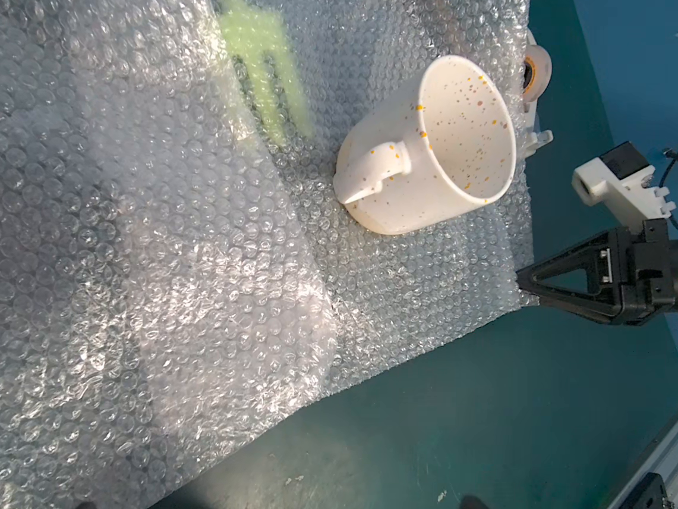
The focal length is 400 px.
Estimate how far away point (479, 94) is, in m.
0.267
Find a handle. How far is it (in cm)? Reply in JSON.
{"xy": [358, 181], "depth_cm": 26.1}
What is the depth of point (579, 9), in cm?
57.0
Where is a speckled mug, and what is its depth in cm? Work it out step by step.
Location: (425, 162)
Edge pixels: (385, 100), (467, 211)
Size in pixels = √((467 - 385)² + (211 - 100)²) = 138 px
Physical size ≈ 8.3 cm
Distance = focal length · physical size / size in pixels = 400 · 8.3 / 138 = 24.1 cm
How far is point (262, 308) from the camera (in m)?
0.256
